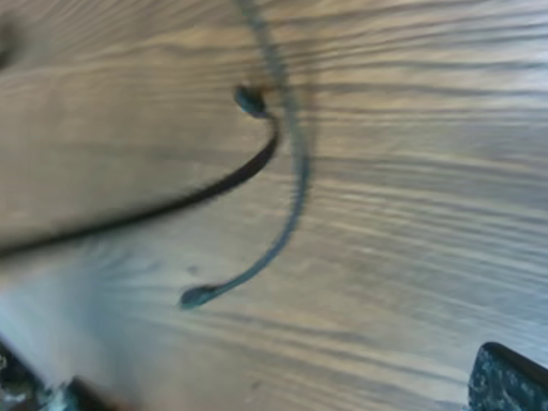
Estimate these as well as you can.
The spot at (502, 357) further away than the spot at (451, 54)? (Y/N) N
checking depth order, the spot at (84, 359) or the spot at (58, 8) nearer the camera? the spot at (58, 8)
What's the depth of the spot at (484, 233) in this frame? 19.4 cm
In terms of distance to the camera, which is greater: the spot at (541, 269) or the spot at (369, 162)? the spot at (369, 162)
